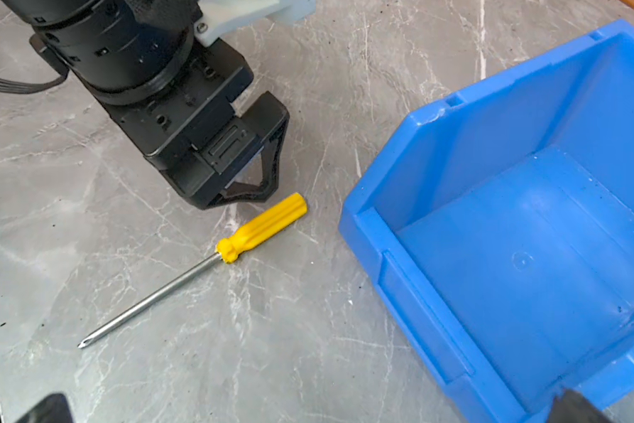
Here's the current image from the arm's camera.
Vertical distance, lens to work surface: 11.7 inches
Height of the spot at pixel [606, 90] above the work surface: 2.7 inches
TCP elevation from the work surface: 7.6 inches
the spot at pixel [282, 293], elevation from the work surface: 0.0 inches
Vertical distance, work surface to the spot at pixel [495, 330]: 0.0 inches
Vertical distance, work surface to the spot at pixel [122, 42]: 6.2 inches
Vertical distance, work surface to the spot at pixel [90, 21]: 6.7 inches
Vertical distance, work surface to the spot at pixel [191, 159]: 4.0 inches
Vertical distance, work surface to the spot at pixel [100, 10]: 6.9 inches
